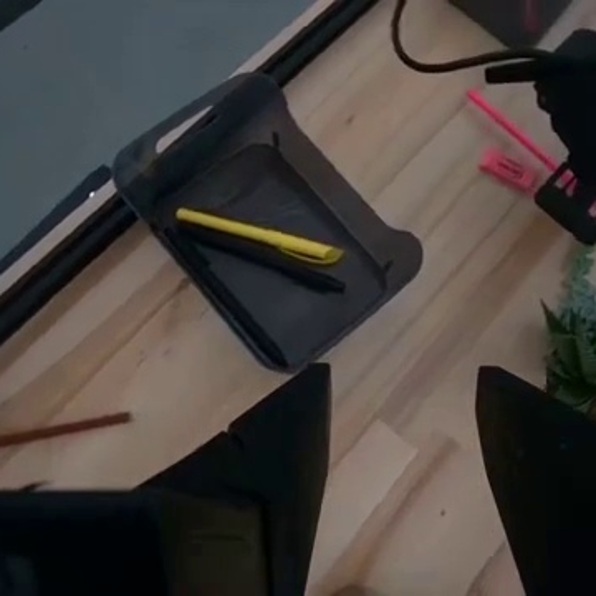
Operator: From the camera's perspective, does the hand sit right or left of the yellow pen near (312, 250)?
Robot: right
Operator: Would moving the gripper ahead by 30 inches leave its fingertips short of the yellow pen near (312, 250)? (Y/N)
Robot: N
